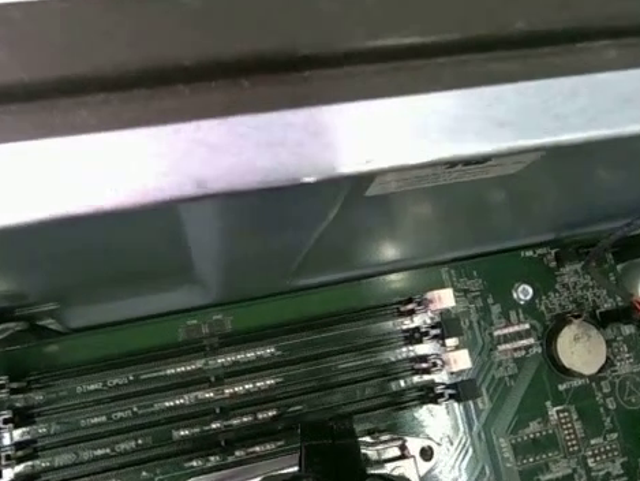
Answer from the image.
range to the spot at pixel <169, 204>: 43 mm
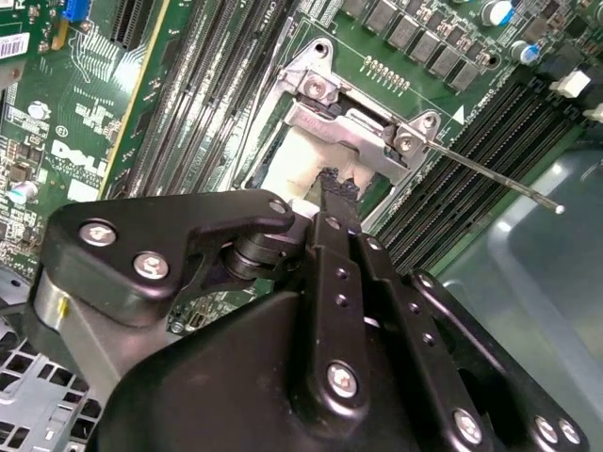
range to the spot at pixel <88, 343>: 66 mm
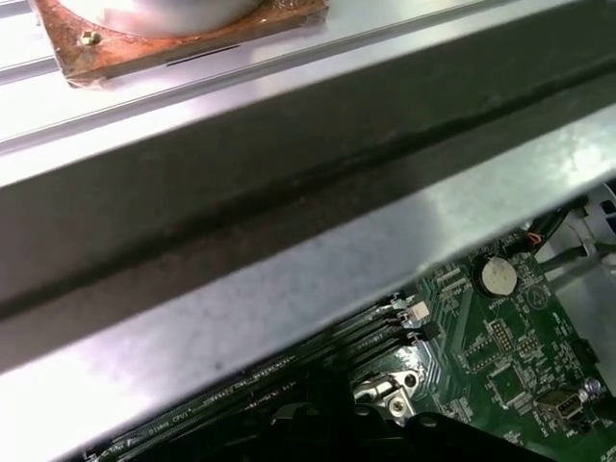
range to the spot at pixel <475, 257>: 199 mm
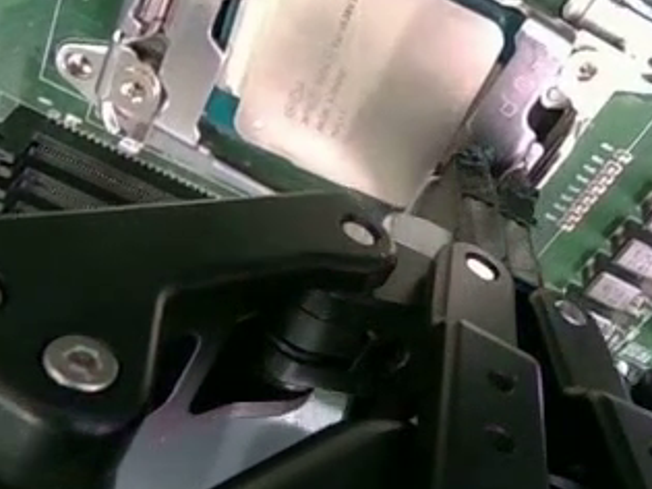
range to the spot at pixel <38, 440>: 68 mm
